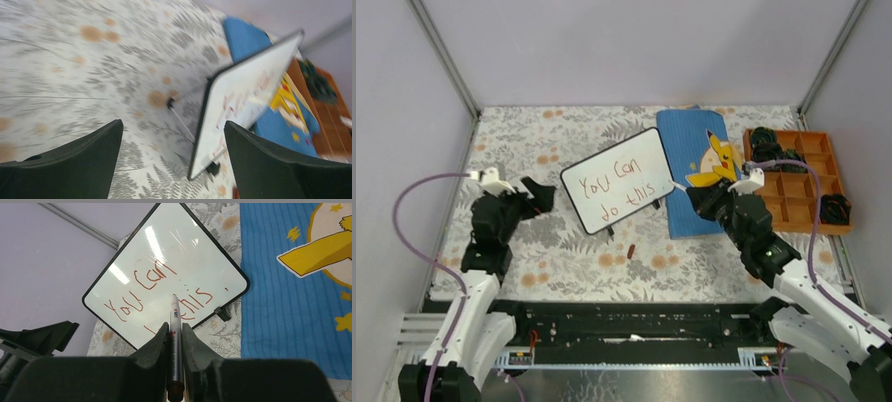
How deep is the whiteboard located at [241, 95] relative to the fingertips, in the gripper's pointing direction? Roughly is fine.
That'd be 9 cm.
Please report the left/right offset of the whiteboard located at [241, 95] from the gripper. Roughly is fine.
Close to 10 cm right.
